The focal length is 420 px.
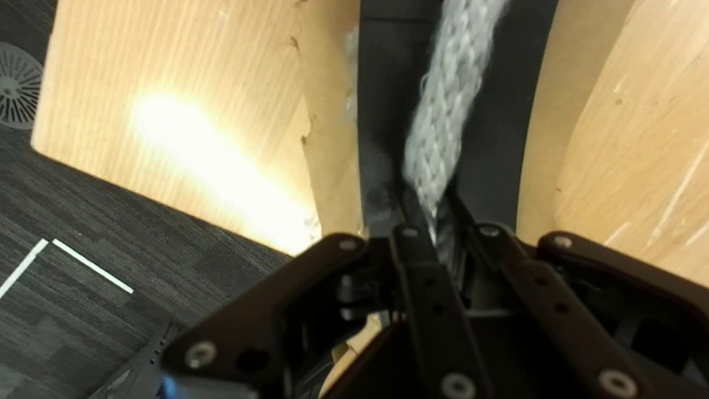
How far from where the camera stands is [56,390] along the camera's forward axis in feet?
5.30

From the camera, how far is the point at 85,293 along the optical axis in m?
1.40

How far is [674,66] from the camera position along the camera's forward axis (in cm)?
22.1

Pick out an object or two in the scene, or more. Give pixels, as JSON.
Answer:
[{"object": "rope", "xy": [454, 76]}]

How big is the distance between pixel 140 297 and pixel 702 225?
150.2 cm

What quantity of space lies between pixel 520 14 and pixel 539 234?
0.348 feet

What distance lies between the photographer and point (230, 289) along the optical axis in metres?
1.39

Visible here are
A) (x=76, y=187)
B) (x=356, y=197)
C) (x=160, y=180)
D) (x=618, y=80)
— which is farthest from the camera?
(x=76, y=187)

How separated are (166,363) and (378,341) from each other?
0.133ft

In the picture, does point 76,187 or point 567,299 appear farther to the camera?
point 76,187

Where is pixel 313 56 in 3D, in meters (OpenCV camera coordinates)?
(-0.016, -0.055, 0.165)

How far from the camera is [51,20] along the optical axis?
102.0 centimetres

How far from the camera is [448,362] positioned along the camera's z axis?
71mm

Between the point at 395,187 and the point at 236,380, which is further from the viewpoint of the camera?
the point at 395,187

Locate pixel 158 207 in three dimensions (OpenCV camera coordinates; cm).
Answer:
(-57.8, 2.4, 125.4)

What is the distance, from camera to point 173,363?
7.7 centimetres

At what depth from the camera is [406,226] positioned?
0.423 feet

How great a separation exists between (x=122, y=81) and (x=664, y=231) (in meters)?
0.33
